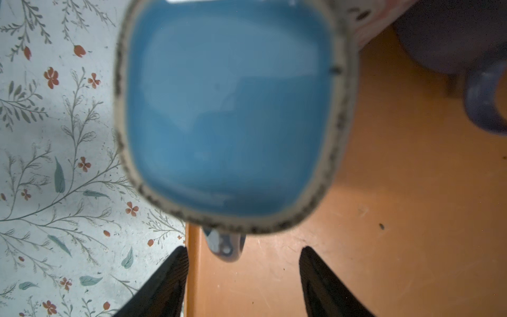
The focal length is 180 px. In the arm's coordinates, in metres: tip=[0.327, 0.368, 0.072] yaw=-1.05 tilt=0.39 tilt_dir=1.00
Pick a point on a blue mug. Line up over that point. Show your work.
Blue mug: pixel (208, 136)
Going straight down, the gripper lands at: (242, 256)
Offset right in the picture ≈ 0.002 m
Offset up in the picture ≈ 0.060 m
Picture right, in the arm's axes = (cos(yaw), sin(yaw)) = (cos(-1.05), sin(-1.05)) = (0.498, -0.867)
Picture up, in the arm's axes = (-sin(yaw), cos(yaw)) = (0.867, 0.498)
Move = offset right × picture right + offset up × picture up = 0.002 × (0.498, -0.867) + 0.060 × (0.867, 0.498) = (0.053, 0.028) m
New position = tip + move = (0.327, 0.368) + (0.053, 0.028) = (0.380, 0.396) m
Distance to move = √(0.053² + 0.028²) = 0.060 m
Already lined up (within 0.02 m)? 0.060 ≥ 0.02, so no
